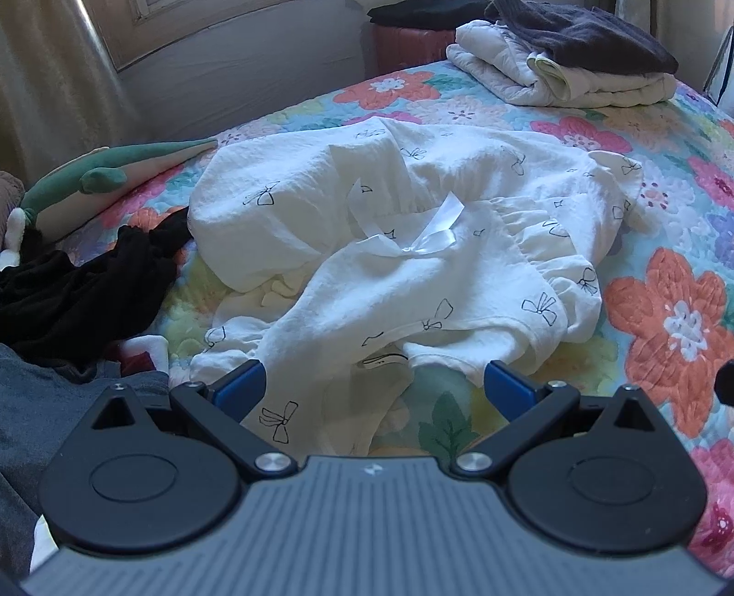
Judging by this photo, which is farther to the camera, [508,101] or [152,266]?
[508,101]

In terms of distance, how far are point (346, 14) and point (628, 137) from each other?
0.732 metres

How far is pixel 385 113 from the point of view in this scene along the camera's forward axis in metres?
0.478

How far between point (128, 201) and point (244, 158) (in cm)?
27.6

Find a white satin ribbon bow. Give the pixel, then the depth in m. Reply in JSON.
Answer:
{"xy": [427, 239], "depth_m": 0.254}

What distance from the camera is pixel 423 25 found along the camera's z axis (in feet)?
2.015

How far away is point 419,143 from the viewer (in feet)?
1.038

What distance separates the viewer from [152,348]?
0.255 m

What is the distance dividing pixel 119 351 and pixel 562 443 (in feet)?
1.105

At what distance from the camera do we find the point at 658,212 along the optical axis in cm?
28.7

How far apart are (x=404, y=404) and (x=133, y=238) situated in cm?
31.7

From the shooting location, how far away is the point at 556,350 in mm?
223

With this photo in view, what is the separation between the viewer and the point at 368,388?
216 mm

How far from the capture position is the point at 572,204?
27.0 centimetres

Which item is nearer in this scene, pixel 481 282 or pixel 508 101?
pixel 481 282

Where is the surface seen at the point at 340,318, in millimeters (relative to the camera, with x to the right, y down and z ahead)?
(-19, 17, 208)

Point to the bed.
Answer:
(679,321)

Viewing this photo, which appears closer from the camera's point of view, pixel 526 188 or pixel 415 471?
pixel 415 471

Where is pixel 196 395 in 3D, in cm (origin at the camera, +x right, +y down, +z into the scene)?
(-4.9, 3.0, 8.4)
